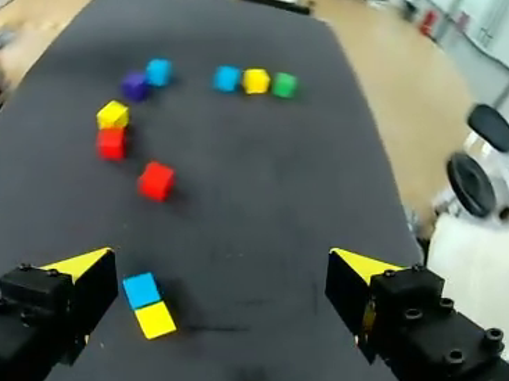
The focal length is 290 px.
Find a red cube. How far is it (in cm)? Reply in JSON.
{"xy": [157, 180], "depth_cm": 33.0}
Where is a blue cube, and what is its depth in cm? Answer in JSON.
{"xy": [142, 291], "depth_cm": 24.9}
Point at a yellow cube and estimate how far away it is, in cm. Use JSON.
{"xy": [157, 323], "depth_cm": 23.3}
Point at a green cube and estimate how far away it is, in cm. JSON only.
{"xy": [286, 83], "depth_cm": 50.3}
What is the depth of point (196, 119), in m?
0.444
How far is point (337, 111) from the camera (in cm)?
53.0
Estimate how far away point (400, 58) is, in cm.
261.6
